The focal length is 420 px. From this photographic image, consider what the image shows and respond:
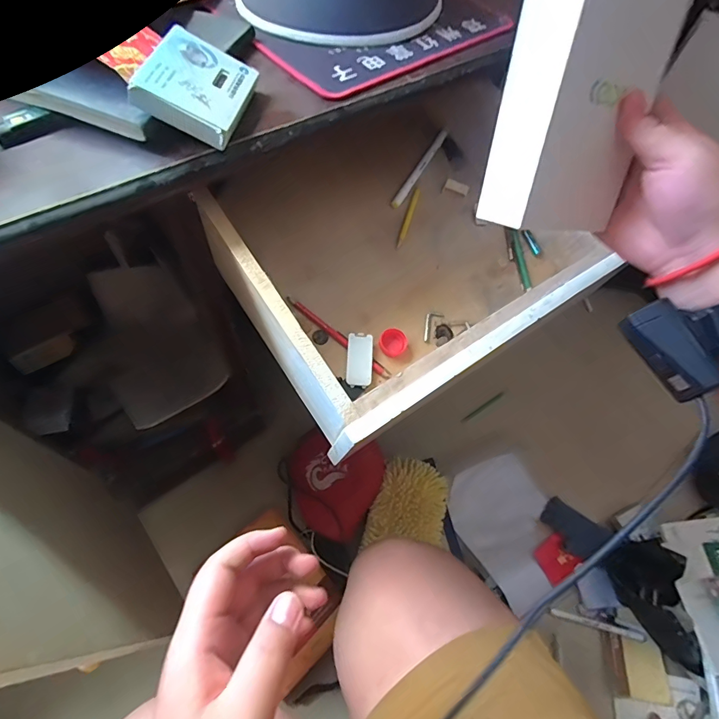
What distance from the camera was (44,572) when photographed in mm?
354

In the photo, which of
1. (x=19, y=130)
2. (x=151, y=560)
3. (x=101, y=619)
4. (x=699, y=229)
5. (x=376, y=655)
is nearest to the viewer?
(x=699, y=229)

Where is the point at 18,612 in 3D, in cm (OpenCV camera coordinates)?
(-24.1, 17.9, 29.8)

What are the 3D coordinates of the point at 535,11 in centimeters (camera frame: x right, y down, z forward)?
(10.9, -21.6, 26.2)

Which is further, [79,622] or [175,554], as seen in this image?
[175,554]

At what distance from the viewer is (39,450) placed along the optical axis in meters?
0.50

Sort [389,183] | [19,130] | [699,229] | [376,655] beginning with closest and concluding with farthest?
[699,229] → [19,130] → [376,655] → [389,183]

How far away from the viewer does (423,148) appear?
61.0 centimetres

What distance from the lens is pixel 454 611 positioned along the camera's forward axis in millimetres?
488

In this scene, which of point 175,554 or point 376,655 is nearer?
point 376,655

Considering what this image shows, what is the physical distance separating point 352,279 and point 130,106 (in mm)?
270

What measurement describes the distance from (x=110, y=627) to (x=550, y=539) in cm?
77.0

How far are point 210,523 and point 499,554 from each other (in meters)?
0.56

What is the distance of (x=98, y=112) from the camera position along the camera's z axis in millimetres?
339

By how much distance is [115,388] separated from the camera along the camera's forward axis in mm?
721

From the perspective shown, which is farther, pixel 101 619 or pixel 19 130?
pixel 101 619

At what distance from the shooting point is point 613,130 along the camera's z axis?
0.950 feet

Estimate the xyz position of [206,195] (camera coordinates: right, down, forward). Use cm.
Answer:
(-14.7, -15.8, 40.5)

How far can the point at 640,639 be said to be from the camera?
2.494 feet

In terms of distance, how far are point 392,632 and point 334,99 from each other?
574 millimetres

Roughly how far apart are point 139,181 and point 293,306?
0.20 metres

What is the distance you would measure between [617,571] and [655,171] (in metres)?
0.79

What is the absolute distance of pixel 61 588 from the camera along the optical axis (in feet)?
1.19
